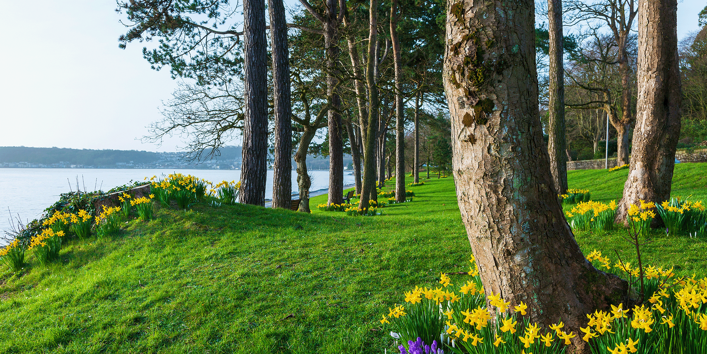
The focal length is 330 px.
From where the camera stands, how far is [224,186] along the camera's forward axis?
6.82 m

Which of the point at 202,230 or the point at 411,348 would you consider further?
the point at 202,230

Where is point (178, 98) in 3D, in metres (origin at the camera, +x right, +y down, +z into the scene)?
(-6.80, -3.06, 12.65)

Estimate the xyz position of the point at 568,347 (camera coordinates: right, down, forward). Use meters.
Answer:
(1.12, 0.89, 1.70)

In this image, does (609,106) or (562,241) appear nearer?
(562,241)

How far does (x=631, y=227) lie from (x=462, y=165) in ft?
12.4

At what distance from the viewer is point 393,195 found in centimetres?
1631

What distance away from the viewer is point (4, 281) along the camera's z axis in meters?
4.43

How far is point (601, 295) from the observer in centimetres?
179

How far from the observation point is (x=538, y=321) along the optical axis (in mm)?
1759

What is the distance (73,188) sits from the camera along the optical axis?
760cm

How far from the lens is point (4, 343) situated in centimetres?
265

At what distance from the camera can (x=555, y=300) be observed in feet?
5.74

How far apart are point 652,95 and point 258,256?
5434 millimetres

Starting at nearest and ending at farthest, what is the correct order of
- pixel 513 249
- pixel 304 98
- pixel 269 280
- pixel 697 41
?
1. pixel 513 249
2. pixel 269 280
3. pixel 304 98
4. pixel 697 41

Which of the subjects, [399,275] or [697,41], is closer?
[399,275]

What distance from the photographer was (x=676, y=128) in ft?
13.3

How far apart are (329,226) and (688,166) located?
14.6 metres

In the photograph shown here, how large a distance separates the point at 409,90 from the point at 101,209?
1103 centimetres

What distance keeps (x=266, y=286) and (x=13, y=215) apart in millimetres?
12754

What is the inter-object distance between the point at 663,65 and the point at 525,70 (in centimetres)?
384

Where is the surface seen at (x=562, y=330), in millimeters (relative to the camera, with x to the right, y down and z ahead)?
(1120, 822, 1742)

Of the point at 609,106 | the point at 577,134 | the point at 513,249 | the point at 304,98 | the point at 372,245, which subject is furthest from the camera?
the point at 577,134
